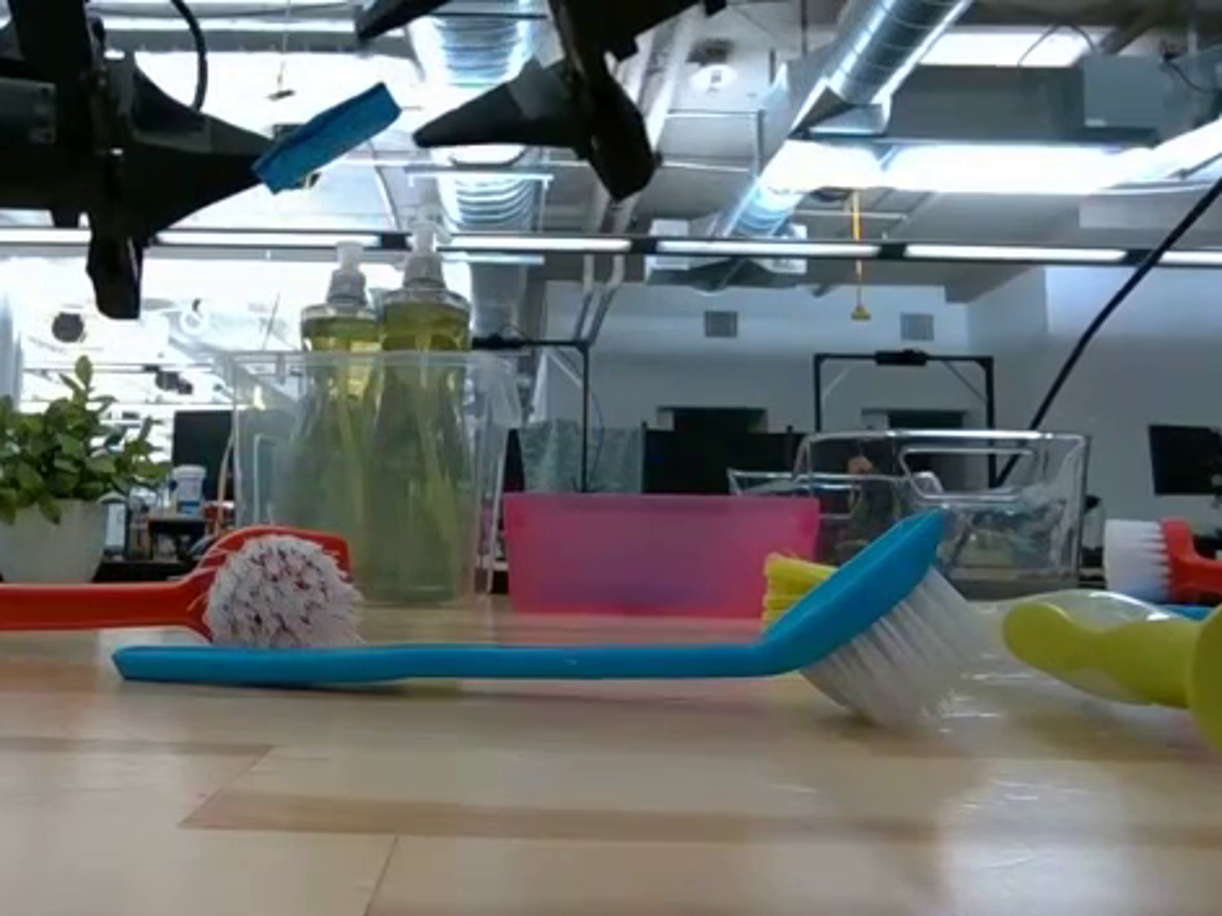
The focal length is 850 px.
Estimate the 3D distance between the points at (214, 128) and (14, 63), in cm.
8.5
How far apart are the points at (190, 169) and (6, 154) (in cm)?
7.4
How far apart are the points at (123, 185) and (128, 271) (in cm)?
6.3
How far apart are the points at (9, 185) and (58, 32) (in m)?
0.084
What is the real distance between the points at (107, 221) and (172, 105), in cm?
6.3
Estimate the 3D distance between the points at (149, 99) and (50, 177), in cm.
5.8
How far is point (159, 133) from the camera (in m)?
0.387
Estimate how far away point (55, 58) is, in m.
0.322
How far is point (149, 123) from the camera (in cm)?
38.9
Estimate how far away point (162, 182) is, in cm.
40.2
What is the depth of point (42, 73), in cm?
32.7
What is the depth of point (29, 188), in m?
0.372
